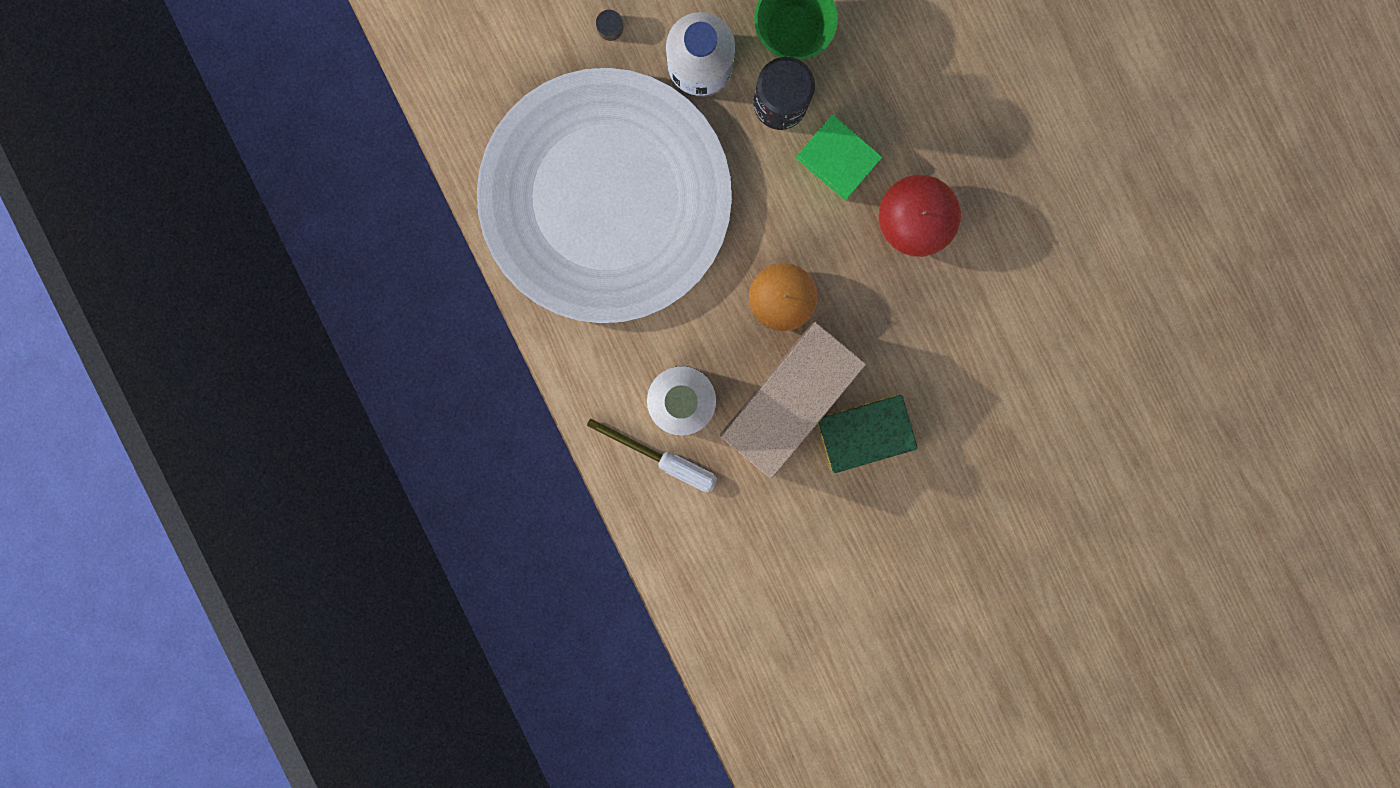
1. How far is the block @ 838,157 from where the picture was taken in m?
Around 1.98 meters
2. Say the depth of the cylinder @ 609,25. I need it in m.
Around 1.98 meters
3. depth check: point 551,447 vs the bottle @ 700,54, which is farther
Point 551,447
